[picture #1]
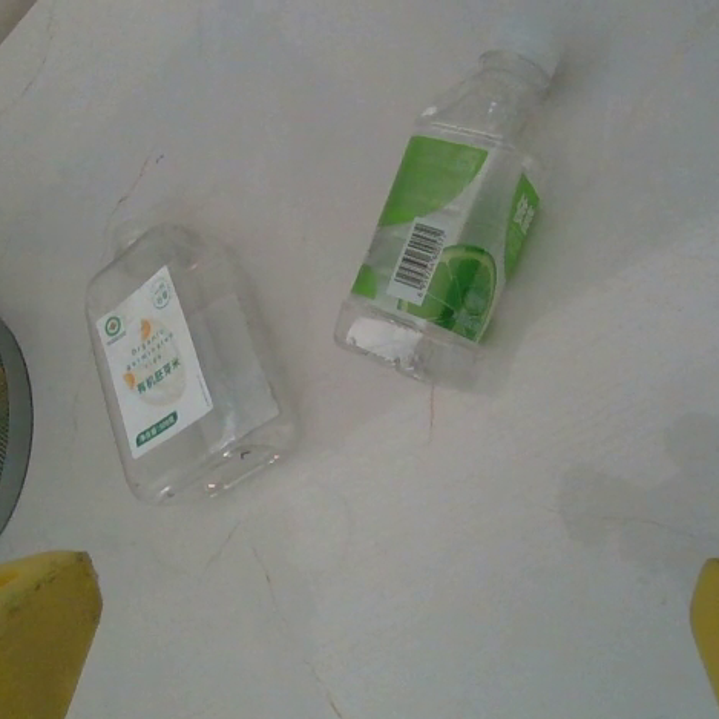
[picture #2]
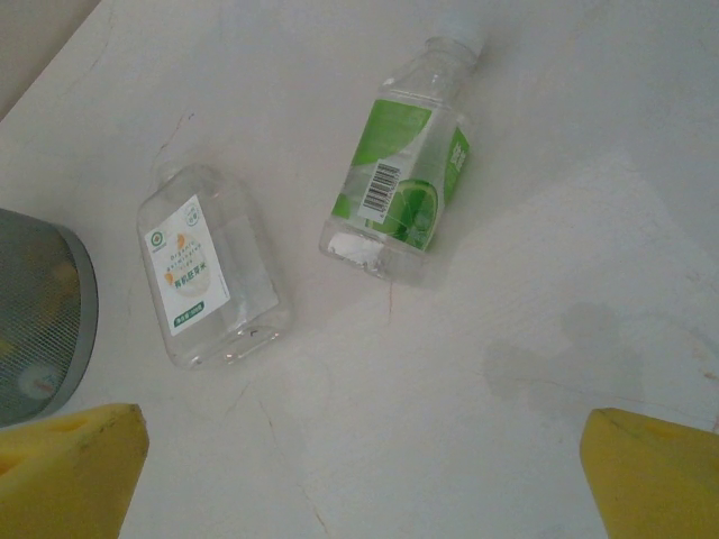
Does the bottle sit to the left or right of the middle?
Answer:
left
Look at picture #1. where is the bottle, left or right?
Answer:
left
